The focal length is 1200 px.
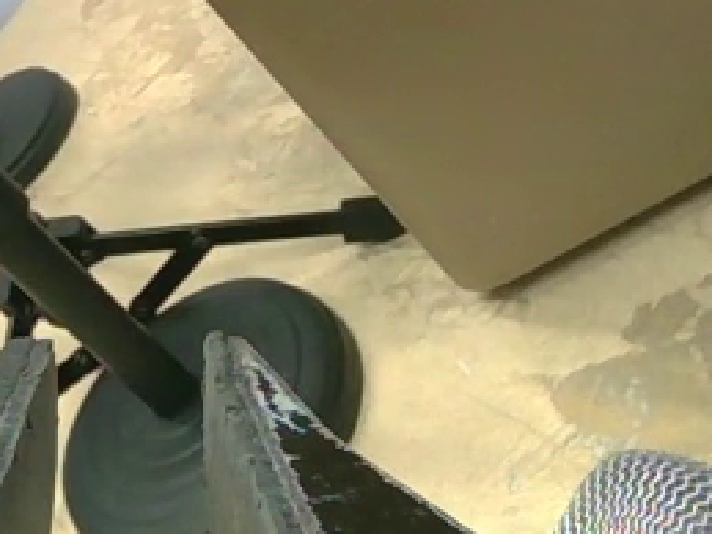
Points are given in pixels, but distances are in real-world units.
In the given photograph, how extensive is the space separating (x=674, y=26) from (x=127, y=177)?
0.946 ft

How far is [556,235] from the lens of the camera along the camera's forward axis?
0.349 m

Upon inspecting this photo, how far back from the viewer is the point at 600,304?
0.351 m

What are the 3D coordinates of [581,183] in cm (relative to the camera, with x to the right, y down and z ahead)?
(5.8, -2.3, 33.7)

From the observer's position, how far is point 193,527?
35.3cm

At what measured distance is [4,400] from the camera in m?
0.116

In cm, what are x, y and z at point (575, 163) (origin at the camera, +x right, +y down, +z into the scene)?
(5.6, -2.8, 33.1)

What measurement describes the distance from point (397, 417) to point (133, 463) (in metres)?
0.087

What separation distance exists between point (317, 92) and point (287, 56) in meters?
0.015

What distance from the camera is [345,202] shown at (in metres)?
0.408

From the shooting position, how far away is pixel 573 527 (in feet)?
0.855

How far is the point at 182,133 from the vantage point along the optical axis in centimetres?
53.6

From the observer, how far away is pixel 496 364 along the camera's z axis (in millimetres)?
357

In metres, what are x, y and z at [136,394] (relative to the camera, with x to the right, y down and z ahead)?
(-0.075, 0.043, 0.399)

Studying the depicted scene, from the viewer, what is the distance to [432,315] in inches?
14.97
